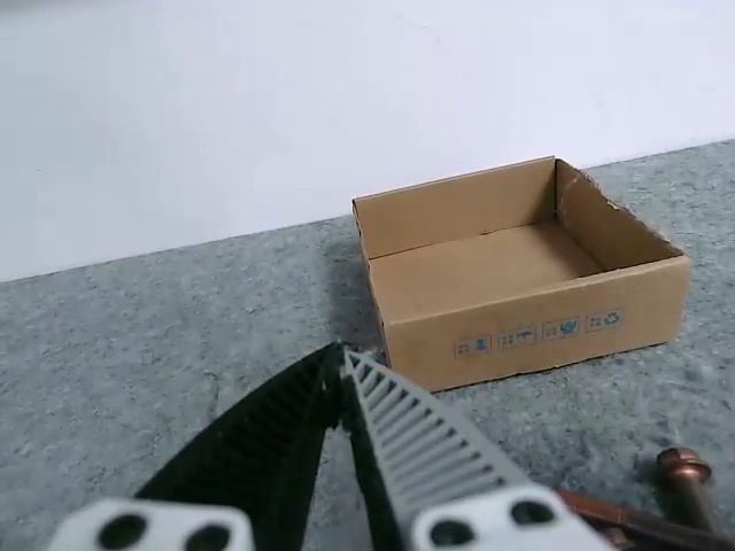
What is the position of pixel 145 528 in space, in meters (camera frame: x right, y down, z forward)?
(-0.032, 0.036, 0.074)

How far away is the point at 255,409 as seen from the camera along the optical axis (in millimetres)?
107

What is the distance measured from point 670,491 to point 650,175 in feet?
1.012

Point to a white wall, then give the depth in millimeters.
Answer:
(287,103), 414 millimeters

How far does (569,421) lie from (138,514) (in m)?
0.214

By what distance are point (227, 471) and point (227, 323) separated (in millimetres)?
281

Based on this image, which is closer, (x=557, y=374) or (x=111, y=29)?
(x=557, y=374)

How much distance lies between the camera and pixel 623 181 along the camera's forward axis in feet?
1.428

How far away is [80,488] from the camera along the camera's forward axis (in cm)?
26.2

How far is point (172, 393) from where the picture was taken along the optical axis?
0.311 m

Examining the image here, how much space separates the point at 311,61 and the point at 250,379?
0.804ft

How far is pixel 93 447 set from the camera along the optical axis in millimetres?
285

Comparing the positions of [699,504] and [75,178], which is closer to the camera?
[699,504]

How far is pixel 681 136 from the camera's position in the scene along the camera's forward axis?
18.12 inches

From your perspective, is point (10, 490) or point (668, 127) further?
point (668, 127)

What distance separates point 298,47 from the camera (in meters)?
0.394

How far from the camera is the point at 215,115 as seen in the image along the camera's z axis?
413 mm

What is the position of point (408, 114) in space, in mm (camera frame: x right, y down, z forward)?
(33, -131, 427)
